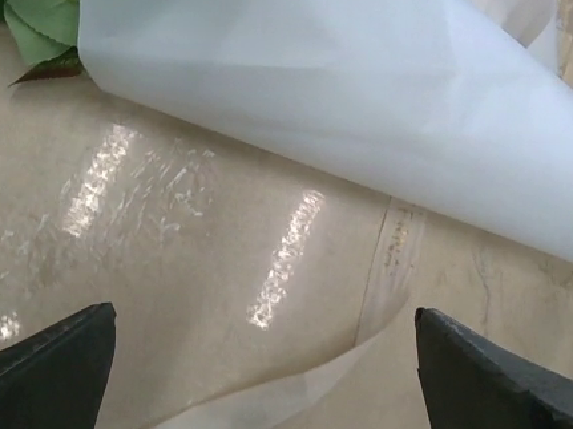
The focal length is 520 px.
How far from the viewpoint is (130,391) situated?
23.4 cm

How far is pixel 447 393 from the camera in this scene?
0.386 feet

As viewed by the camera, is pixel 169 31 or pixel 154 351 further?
pixel 154 351

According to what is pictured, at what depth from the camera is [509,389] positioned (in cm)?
8.6

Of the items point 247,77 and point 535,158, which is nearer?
point 247,77

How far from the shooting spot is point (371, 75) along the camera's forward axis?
0.717ft

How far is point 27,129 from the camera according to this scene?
230 millimetres

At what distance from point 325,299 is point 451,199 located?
3.24 inches

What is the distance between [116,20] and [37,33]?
0.114 feet

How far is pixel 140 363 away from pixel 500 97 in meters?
0.207

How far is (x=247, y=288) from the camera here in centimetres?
25.7

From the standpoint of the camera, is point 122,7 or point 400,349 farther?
point 400,349

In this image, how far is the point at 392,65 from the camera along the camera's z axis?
0.222 metres

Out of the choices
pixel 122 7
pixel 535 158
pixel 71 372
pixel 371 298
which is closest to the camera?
pixel 71 372

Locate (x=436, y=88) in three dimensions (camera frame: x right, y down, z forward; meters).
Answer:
(0.066, -0.056, 0.230)

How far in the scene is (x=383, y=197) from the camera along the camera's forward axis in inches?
11.34

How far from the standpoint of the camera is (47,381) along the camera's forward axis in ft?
0.345

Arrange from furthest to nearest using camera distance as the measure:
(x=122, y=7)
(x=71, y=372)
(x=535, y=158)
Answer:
(x=535, y=158), (x=122, y=7), (x=71, y=372)

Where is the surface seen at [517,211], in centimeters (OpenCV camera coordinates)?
(12.0, -0.1, 26.6)

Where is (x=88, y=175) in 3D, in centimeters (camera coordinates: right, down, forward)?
(-9.0, -1.7, 23.7)

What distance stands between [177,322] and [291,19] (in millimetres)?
143

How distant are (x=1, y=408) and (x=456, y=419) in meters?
0.091

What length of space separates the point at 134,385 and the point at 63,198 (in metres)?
0.091
